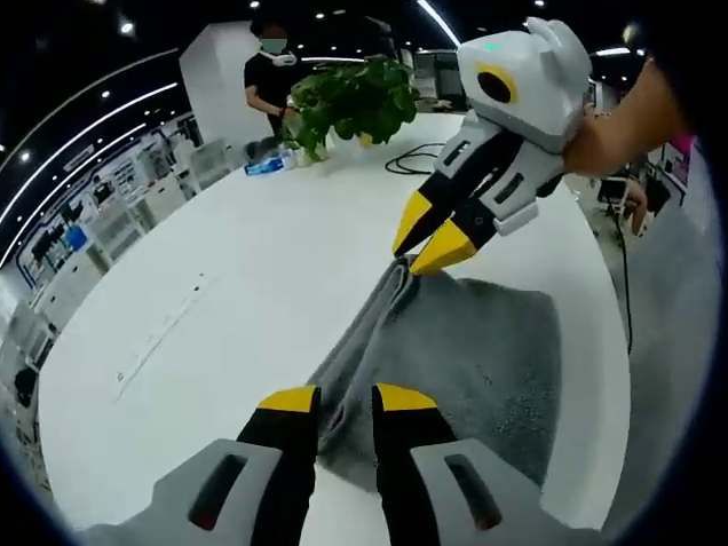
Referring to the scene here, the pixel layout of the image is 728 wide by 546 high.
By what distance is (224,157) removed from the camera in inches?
90.93

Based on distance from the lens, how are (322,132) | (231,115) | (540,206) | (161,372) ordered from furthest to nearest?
1. (231,115)
2. (322,132)
3. (540,206)
4. (161,372)

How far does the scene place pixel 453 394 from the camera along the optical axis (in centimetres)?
15.2

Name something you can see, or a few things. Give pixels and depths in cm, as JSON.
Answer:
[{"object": "potted plant", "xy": [353, 101], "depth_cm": 47.5}, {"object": "white desk", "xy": [227, 284], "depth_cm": 31.2}]

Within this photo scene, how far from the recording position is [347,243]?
0.340 m

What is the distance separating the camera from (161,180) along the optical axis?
1.721 meters

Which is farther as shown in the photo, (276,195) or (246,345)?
(276,195)

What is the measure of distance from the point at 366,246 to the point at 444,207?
0.168 m

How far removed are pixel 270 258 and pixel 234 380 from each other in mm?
194

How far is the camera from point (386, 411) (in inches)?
3.17

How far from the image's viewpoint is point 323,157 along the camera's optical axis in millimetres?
676

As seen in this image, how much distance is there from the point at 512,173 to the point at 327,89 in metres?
0.546

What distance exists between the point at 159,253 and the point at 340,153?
2.054 ft

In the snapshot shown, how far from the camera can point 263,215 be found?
46.0 centimetres

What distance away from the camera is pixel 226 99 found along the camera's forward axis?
7.731ft

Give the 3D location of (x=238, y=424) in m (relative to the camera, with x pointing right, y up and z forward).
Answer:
(-0.112, -0.135, 0.165)

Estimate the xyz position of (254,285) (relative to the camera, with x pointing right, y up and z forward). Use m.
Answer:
(-0.146, -0.017, 0.302)

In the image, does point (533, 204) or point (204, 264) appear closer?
point (533, 204)
